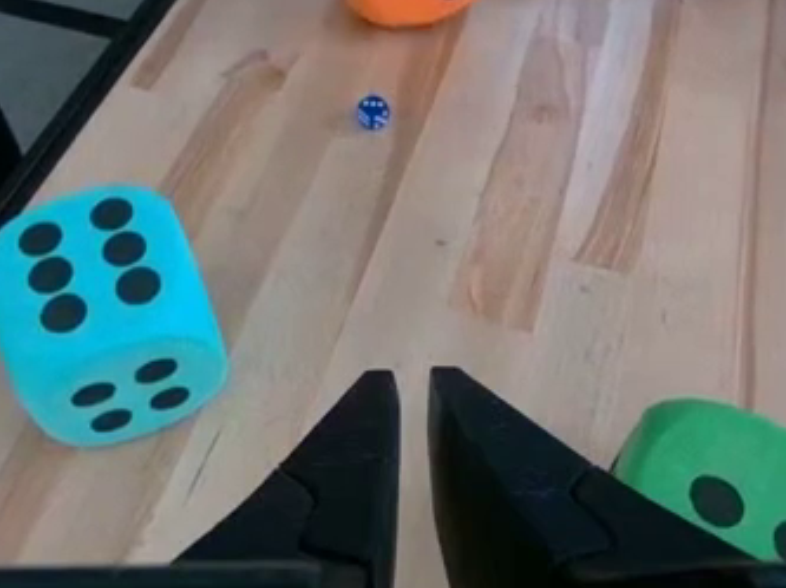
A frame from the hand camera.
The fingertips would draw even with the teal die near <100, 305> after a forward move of 16.9 cm.
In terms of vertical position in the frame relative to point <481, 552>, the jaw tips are further up.
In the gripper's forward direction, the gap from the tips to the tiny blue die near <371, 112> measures 34.8 cm.
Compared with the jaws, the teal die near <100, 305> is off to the left.
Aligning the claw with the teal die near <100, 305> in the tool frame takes 10.5 cm to the left and 5.4 cm down.
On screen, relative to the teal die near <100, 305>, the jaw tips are lower.
